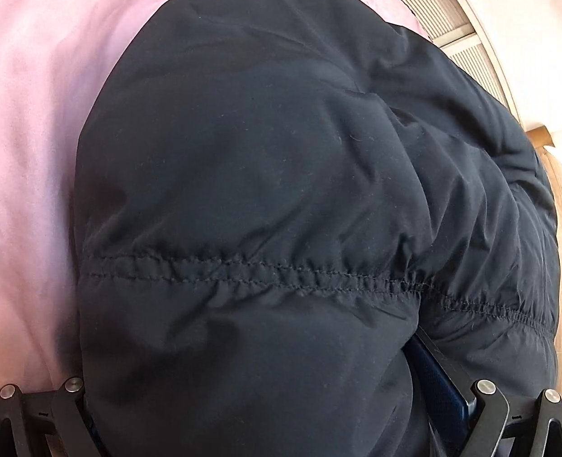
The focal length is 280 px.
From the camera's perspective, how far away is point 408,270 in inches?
3.63

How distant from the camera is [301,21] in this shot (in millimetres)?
98

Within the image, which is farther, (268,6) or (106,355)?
(268,6)

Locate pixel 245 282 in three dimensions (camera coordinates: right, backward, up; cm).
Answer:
(-0.9, -6.7, -1.3)

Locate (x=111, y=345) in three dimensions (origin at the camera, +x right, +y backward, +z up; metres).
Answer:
(-0.046, -0.060, -0.031)

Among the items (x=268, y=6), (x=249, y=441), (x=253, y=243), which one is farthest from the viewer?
(x=268, y=6)

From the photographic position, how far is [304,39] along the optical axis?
3.85 inches

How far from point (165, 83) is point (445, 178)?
10.4cm

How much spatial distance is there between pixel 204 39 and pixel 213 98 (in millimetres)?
33

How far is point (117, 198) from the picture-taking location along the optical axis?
0.214 ft

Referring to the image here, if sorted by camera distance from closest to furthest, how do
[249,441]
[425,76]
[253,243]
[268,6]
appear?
[249,441] < [253,243] < [268,6] < [425,76]

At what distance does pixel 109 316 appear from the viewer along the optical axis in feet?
0.20

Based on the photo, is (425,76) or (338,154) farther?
(425,76)

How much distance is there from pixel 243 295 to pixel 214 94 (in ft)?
0.17

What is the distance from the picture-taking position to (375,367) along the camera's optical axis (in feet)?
0.23

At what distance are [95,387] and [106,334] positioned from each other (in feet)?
0.06

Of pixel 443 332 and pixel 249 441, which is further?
pixel 443 332

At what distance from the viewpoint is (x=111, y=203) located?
0.218ft

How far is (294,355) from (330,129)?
0.06 m

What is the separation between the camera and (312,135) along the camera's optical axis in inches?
2.95

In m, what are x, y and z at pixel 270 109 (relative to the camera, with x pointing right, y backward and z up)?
(-0.003, -0.071, 0.033)

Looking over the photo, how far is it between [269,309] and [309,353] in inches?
0.56

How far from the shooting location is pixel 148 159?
0.211 ft
